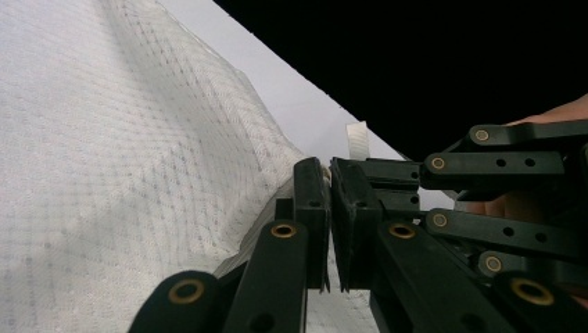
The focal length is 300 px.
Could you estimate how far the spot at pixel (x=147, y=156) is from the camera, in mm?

159 mm or so.

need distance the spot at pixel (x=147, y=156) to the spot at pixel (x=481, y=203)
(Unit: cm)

roughly 17.8 cm

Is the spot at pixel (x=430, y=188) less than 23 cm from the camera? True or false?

True

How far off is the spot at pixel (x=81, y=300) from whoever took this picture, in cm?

About 11.6 cm from the camera.

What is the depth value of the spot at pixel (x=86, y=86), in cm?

16.3 cm or so.

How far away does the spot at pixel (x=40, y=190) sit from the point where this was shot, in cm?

Maybe 12.9 cm.

